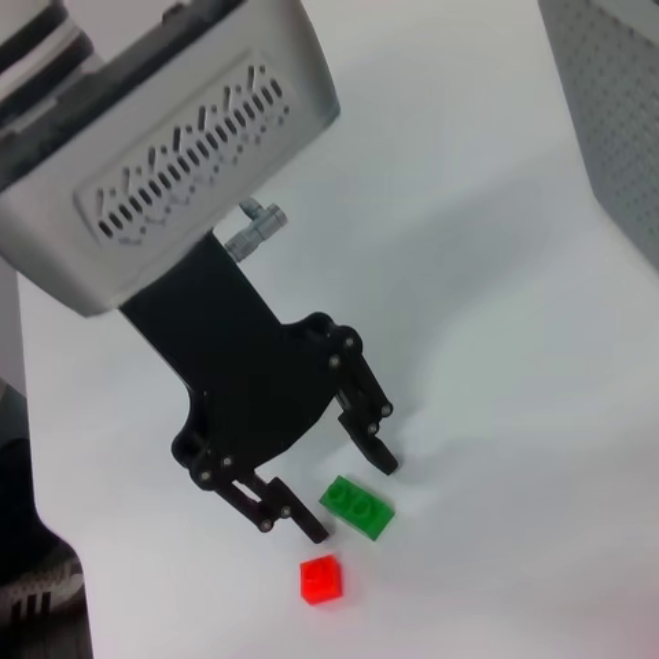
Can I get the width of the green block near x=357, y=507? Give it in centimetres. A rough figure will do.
2 centimetres wide.
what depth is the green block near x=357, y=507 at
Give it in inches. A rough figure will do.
The camera is 15 inches from the green block near x=357, y=507.
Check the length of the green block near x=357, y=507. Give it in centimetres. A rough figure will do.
3 centimetres or so.
